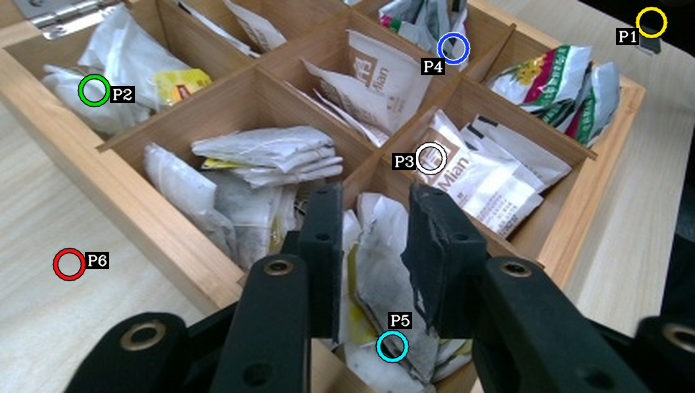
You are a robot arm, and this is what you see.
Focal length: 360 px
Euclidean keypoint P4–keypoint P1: 42.6 cm.
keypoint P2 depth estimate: 13.4 cm.
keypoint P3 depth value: 16.8 cm.
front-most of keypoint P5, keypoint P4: Keypoint P5.
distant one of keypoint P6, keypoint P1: Keypoint P1.
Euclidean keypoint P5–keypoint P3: 8.8 cm.
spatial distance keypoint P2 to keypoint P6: 9.0 cm.
